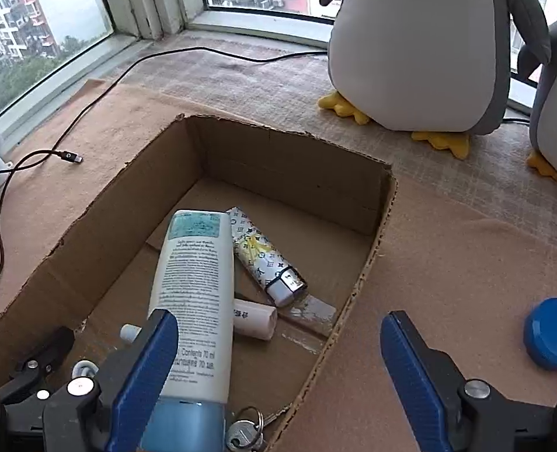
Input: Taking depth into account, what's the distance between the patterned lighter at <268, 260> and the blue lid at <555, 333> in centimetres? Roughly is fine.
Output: It comes to 20 cm.
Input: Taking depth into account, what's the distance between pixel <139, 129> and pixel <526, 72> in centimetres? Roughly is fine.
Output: It comes to 39 cm.
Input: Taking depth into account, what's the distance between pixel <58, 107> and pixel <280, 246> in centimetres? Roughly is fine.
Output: It comes to 40 cm.
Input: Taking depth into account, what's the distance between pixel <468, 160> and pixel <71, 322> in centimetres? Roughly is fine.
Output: It comes to 35 cm.
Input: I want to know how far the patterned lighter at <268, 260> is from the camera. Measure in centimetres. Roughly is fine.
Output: 23 cm or so.
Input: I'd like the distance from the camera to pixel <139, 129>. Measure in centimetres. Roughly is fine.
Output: Depth: 36 cm.
